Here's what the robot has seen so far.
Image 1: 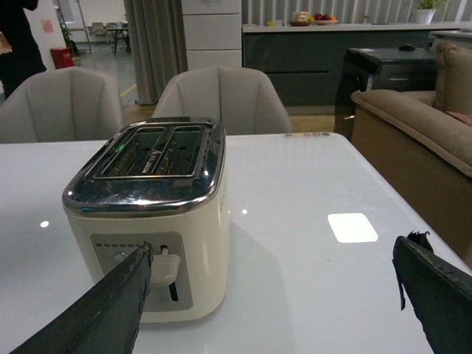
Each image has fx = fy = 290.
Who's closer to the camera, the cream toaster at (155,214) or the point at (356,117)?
the cream toaster at (155,214)

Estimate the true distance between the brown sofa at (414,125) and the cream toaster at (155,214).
roughly 127.5 centimetres

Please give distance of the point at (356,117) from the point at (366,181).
roughly 119.7 centimetres

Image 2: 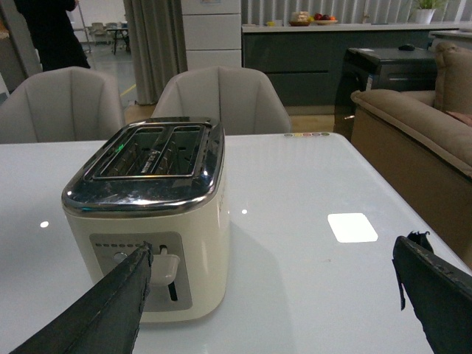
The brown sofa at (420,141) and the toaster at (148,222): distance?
roughly 122.3 centimetres

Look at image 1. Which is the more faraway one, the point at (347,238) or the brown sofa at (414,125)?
the brown sofa at (414,125)

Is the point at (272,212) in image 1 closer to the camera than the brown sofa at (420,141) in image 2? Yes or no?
yes

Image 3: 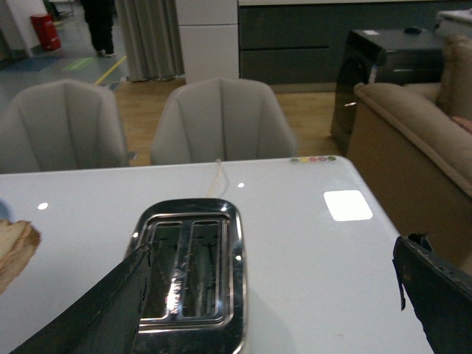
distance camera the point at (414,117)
roughly 124.6 centimetres

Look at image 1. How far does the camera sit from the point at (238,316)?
roughly 36.6 centimetres

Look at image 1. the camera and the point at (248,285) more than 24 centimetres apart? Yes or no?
yes

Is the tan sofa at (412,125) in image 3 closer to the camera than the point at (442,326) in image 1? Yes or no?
no

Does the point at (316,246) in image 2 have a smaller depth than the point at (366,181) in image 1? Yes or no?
yes

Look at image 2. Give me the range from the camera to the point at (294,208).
roughly 56.2 centimetres

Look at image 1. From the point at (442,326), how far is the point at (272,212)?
roughly 47.2 centimetres

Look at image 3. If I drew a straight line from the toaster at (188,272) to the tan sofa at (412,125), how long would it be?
roughly 123.0 centimetres

